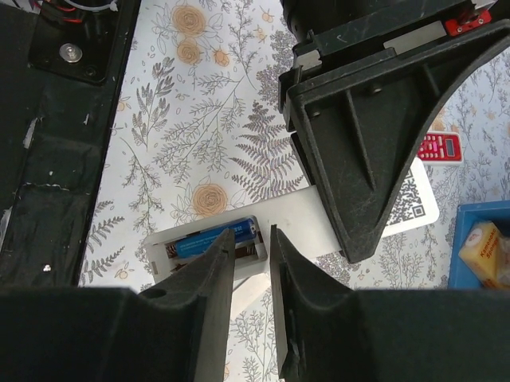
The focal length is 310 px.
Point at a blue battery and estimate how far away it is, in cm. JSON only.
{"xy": [194, 246], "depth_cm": 15.6}
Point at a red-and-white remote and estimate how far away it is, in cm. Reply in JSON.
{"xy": [440, 149], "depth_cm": 47.3}
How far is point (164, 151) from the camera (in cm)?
33.9
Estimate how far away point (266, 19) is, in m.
0.407
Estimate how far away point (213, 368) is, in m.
0.082
